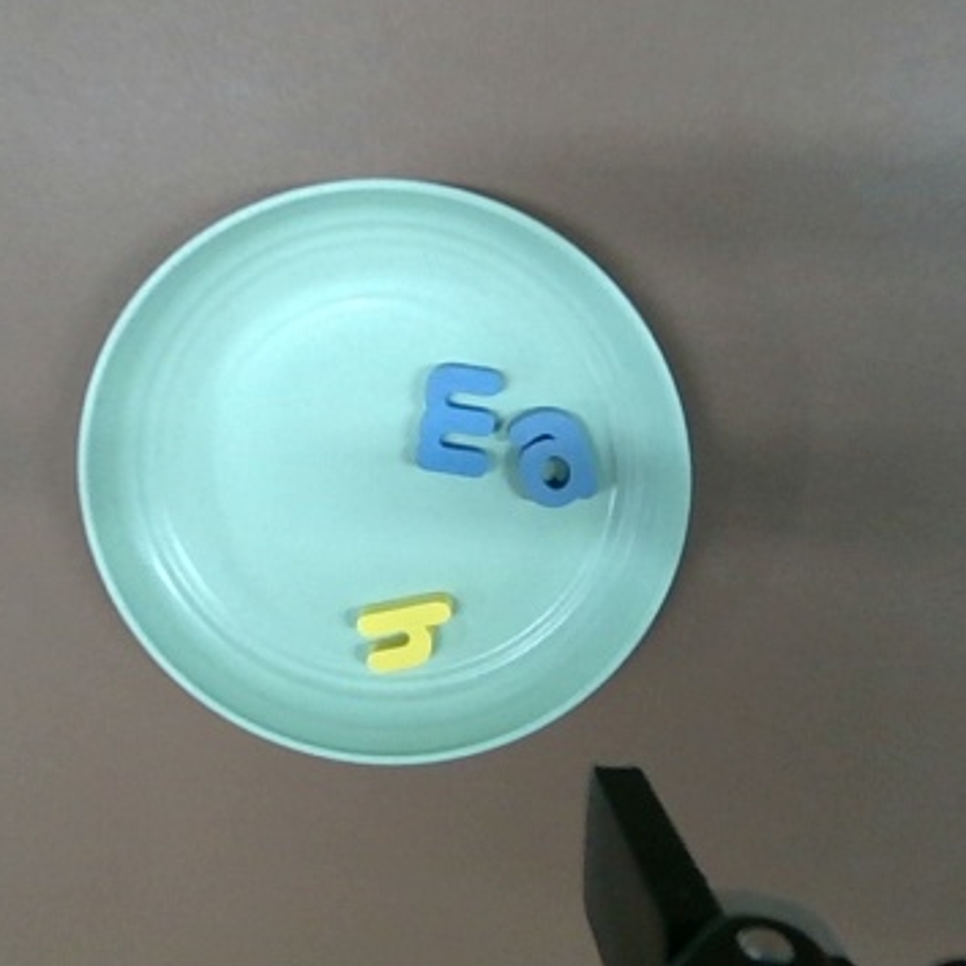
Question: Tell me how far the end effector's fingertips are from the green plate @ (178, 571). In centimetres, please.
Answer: 22.0 cm

